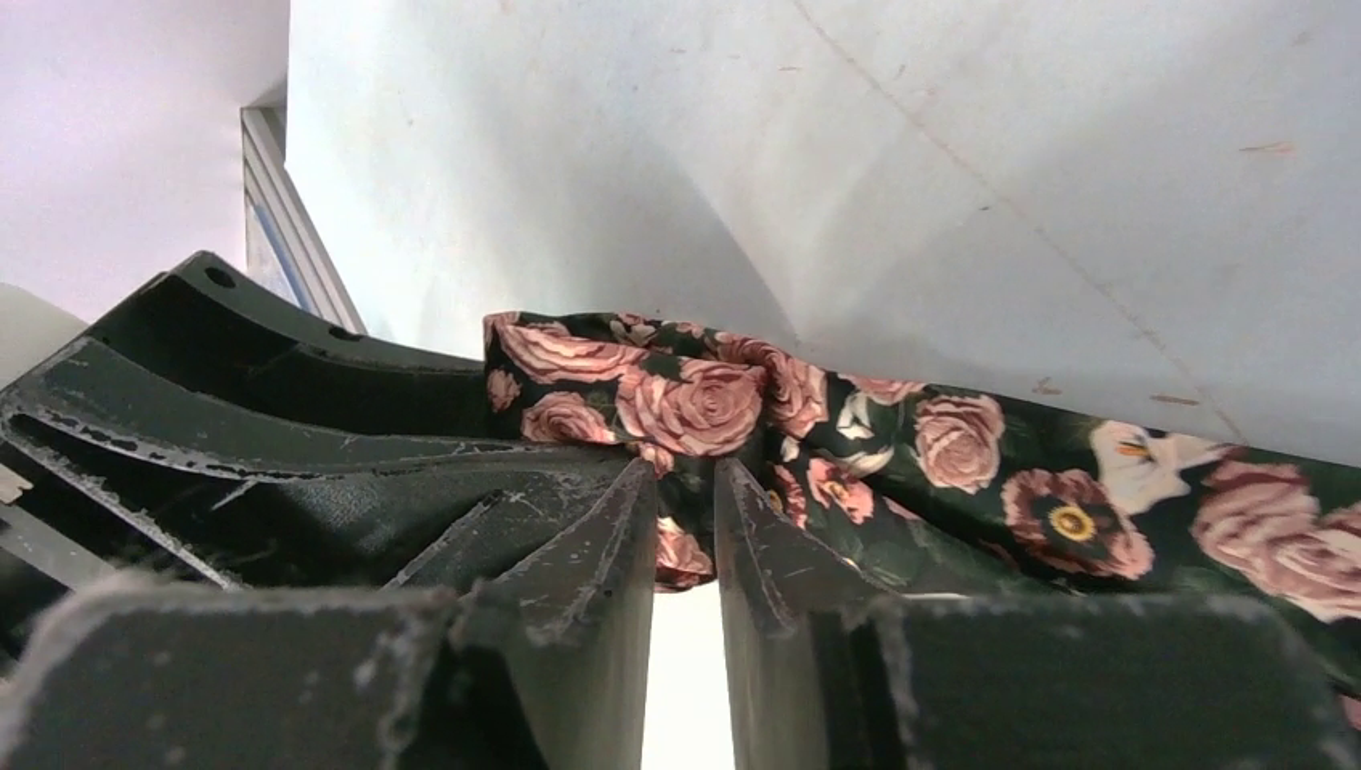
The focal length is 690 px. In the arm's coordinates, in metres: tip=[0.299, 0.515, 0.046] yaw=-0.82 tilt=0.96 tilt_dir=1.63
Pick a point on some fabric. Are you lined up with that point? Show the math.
Fabric: at (1013, 493)
Going straight down, the gripper lands at: (706, 459)
Gap right in the picture ≈ 0.058 m
Gap up in the picture ≈ 0.006 m, ignoring height (the point only appears below the landing spot because of the viewpoint)
Picture right, in the arm's axes = (cos(yaw), sin(yaw)) = (cos(-0.82), sin(-0.82)) = (0.682, -0.731)
Picture up, in the arm's axes = (-sin(yaw), cos(yaw)) = (0.731, 0.682)
Move = gap right * picture right + gap up * picture up = 0.058 * (0.682, -0.731) + 0.006 * (0.731, 0.682) = (0.044, -0.038) m
Target = tip + move = (0.299, 0.515) + (0.044, -0.038) = (0.343, 0.477) m
Length of the move = sqrt(0.044^2 + (-0.038)^2) = 0.058 m
Lined up (within 0.02 m)? 0.058 >= 0.02, so no
